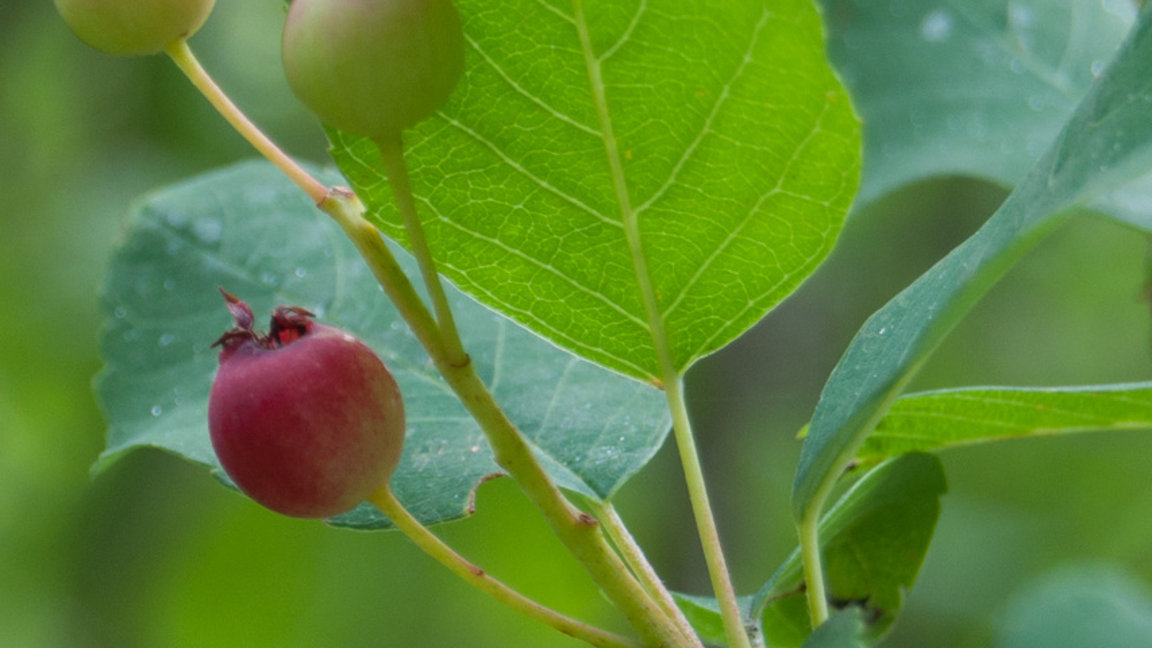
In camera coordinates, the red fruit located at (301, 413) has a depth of 9.2 cm.
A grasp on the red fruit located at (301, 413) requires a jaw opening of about 0.8 cm.
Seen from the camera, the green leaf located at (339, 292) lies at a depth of 12.7 cm.
